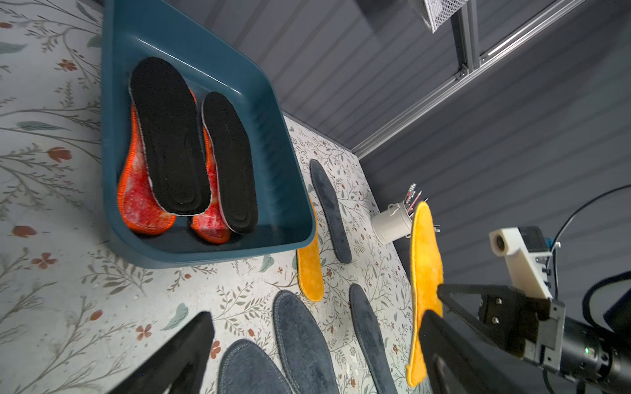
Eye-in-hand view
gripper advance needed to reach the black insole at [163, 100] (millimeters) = 244
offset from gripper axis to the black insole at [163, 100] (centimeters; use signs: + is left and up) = +19.6, +6.3
